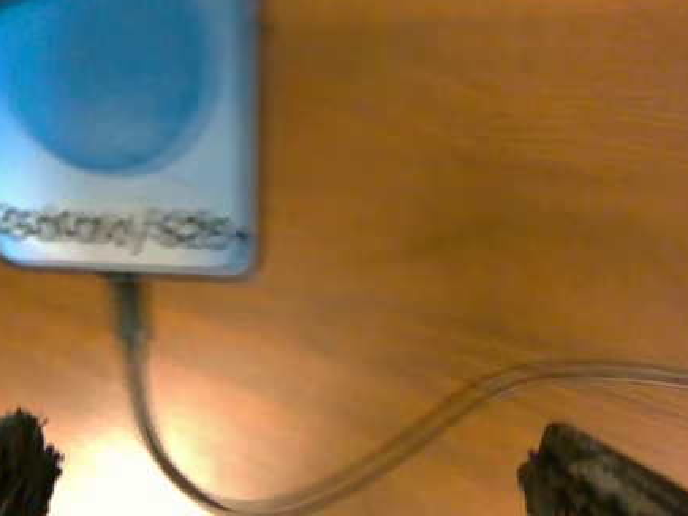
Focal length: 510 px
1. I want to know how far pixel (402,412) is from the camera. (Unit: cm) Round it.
38
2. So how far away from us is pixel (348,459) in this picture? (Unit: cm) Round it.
39
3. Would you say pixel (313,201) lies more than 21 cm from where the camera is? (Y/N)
Y
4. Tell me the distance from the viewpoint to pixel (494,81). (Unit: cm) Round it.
38
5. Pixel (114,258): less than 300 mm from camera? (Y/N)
Y
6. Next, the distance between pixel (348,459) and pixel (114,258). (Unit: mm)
310
